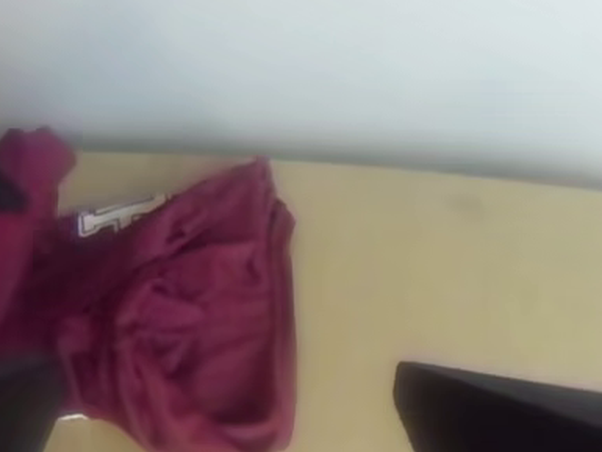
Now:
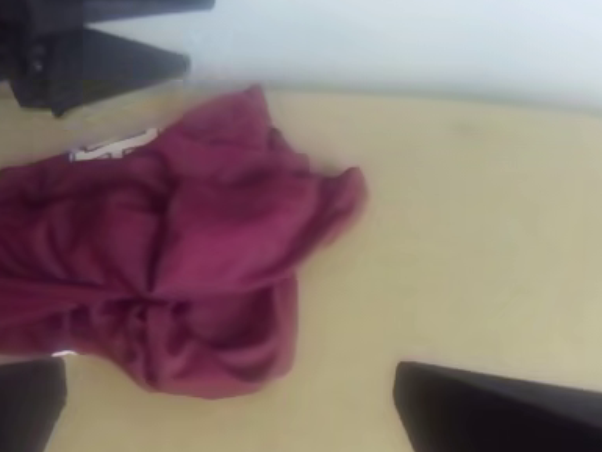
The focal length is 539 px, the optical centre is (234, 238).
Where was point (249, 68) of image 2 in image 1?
[253, 125]
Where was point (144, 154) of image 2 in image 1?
[150, 217]
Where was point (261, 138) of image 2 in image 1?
[265, 208]
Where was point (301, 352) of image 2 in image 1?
[297, 423]
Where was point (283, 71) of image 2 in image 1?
[287, 130]
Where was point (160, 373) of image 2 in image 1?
[163, 439]
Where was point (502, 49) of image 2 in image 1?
[502, 114]
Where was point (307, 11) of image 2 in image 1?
[312, 73]
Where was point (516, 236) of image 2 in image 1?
[507, 312]
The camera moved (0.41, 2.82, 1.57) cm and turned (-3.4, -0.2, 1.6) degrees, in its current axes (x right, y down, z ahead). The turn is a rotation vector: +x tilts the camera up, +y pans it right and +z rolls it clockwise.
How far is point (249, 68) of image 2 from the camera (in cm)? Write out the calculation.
Match in image 1: (253, 125)
Lens distortion: too large to triangulate
Depth by eye ≈ 63.3 cm
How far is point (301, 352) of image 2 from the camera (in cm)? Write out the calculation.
Match in image 1: (297, 423)
Lens distortion: too large to triangulate
Depth by eye ≈ 32.2 cm
